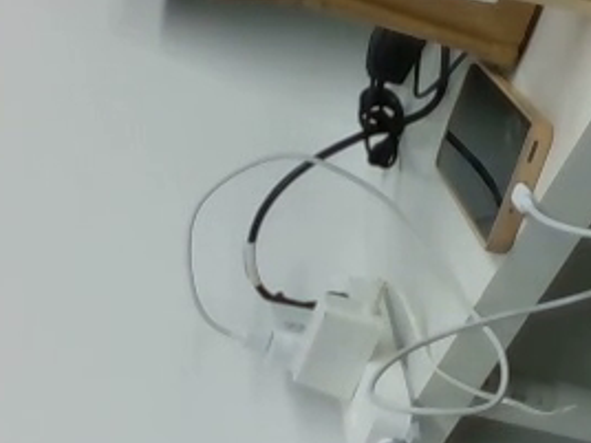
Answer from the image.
the surface at column 426, row 389 observed depth: 68.2cm
lens-to-surface at column 20, row 309 distance: 79.4cm
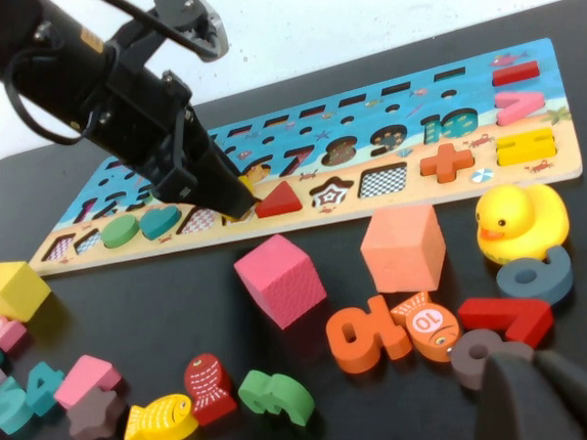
the surface at column 34, row 436 observed depth: 33.2cm
lens-to-surface at column 188, row 143 distance: 36.0cm
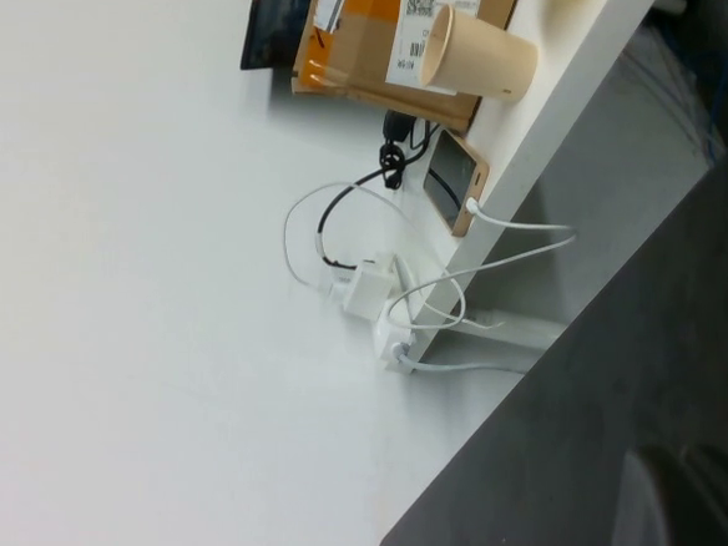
the surface at column 137, row 156 observed depth: 83.7cm
lens-to-surface at column 392, row 419 distance: 75.3cm
